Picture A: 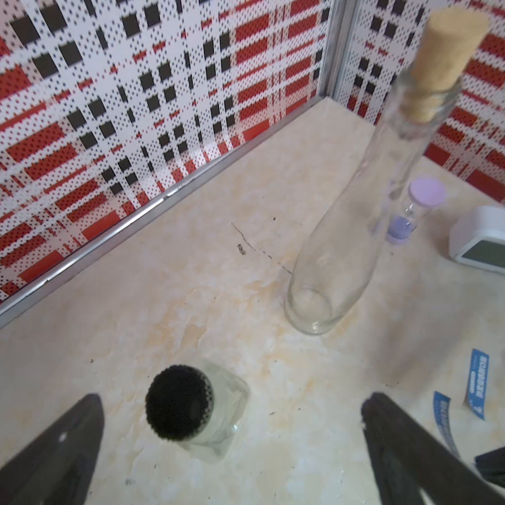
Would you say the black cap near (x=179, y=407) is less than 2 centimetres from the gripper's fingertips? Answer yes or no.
No

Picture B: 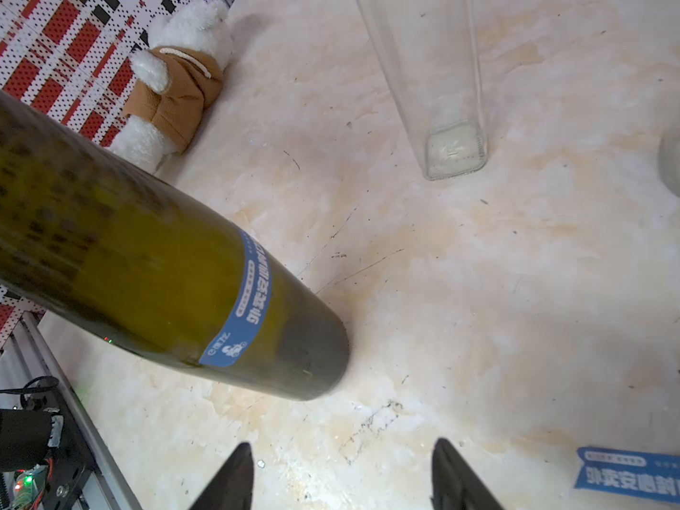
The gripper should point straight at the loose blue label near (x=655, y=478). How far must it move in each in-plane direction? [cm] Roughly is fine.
16 centimetres right / 7 centimetres down

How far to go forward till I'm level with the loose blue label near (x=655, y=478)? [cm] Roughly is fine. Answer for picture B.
4 centimetres

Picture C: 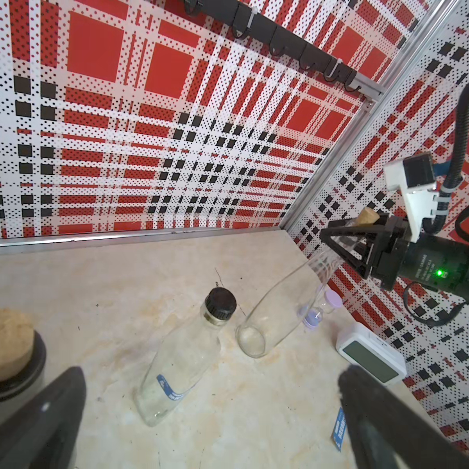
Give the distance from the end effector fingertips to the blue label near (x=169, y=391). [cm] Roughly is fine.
25 centimetres

